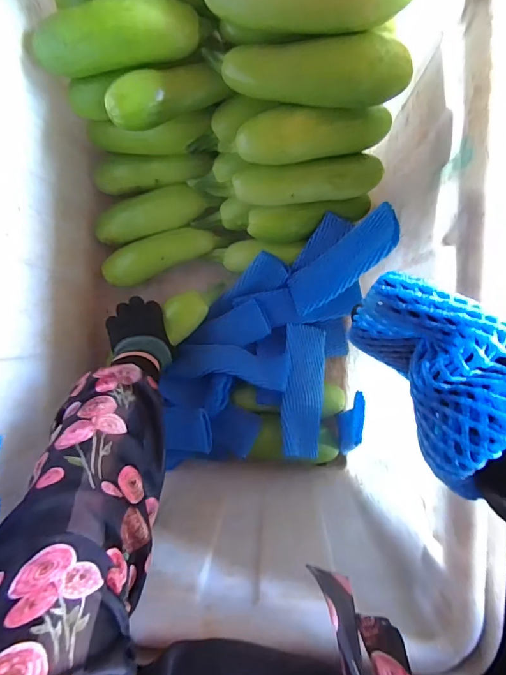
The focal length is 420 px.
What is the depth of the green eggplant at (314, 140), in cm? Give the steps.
Edge pixels: (236, 136), (385, 136)
Physical span ≈ 17.4 cm
Apparent span = 385 − 236 = 149 px
Depth = focal length × physical span ÷ apparent span = 420 × 17.4 ÷ 149 = 49.0 cm
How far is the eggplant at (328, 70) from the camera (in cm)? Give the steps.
Edge pixels: (223, 80), (412, 60)
Physical span ≈ 20.1 cm
Apparent span = √((412 − 223)² + (80 − 60)²) = 190 px
Depth = focal length × physical span ÷ apparent span = 420 × 20.1 ÷ 190 = 44.4 cm
